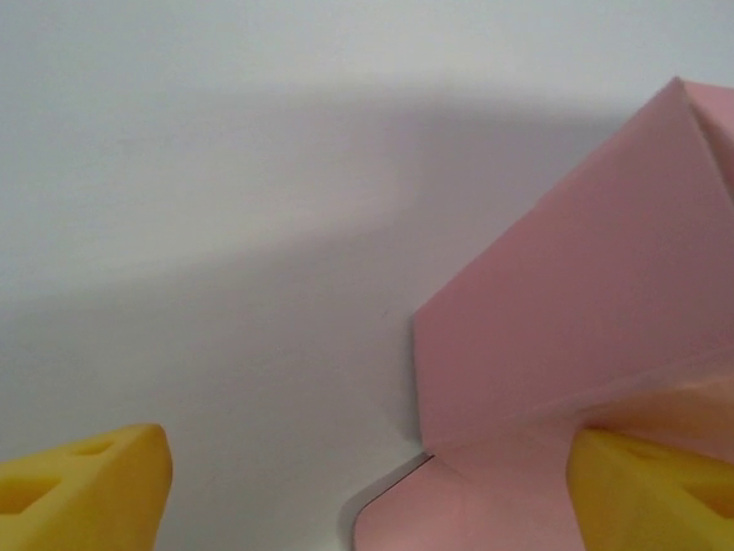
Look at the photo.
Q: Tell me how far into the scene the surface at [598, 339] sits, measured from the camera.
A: Around 3.2in.
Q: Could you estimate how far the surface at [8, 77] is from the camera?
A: Around 5.6in.
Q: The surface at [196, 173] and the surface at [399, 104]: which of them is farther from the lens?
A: The surface at [399, 104].
